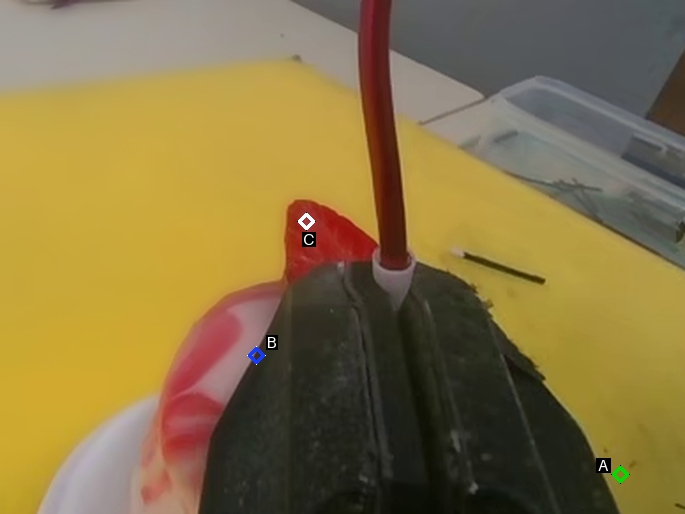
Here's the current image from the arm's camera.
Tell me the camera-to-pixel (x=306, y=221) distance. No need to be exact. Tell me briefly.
0.14 m from the camera.
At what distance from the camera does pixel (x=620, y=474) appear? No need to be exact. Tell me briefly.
Around 0.25 m.
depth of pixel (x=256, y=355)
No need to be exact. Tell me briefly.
0.07 m from the camera.
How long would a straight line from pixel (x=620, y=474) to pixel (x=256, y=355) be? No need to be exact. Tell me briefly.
I get 0.22 m.
